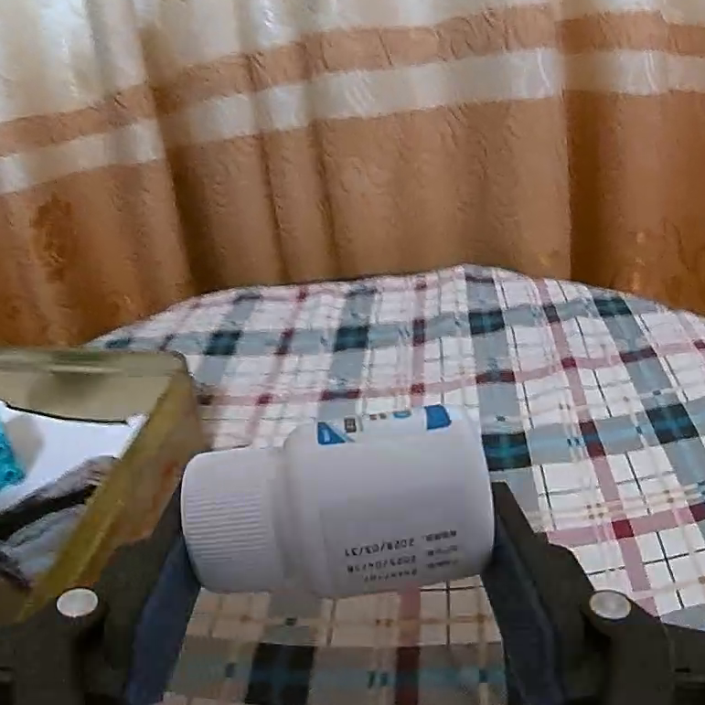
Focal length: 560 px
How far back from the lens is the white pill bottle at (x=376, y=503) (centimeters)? approx. 9.4 cm
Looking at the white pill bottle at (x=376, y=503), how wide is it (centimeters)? approx. 3.2 cm
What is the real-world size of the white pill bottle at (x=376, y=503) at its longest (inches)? approx. 2.2 in
